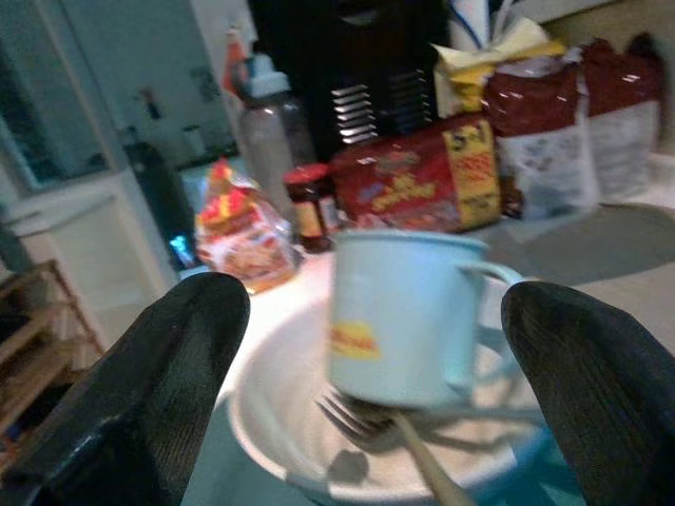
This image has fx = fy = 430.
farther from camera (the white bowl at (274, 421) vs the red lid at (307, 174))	red lid
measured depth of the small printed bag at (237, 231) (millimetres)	479
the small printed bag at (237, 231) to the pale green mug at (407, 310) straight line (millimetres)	321
